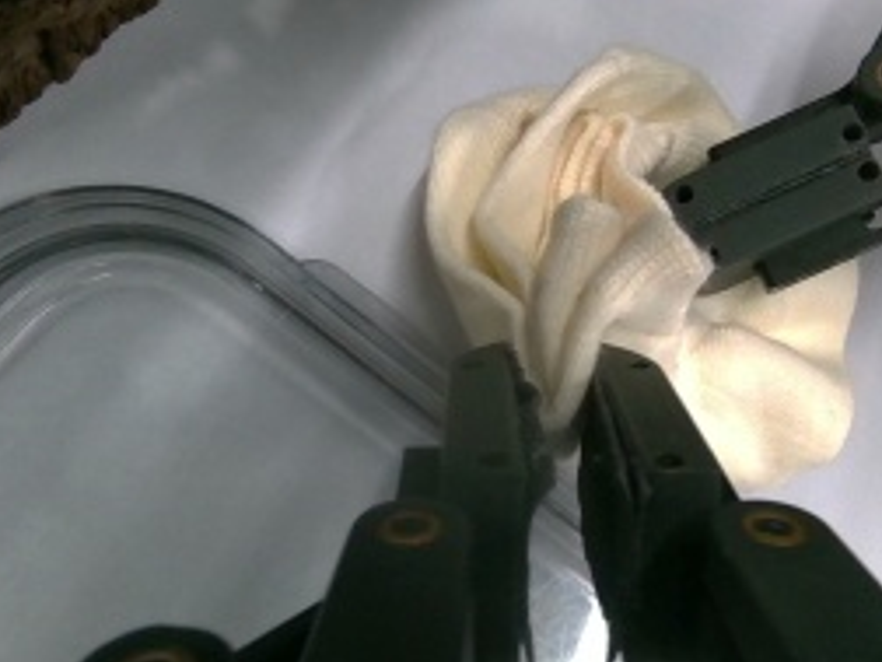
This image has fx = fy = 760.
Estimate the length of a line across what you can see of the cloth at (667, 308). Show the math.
Real size ≈ 7.6 cm
Endpoints: (498, 99), (795, 467)
Apparent size = sqrt((795 - 498)^2 + (467 - 99)^2) = 473 px
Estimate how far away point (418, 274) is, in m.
0.132
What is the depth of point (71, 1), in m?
0.097
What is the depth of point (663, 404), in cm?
8.6
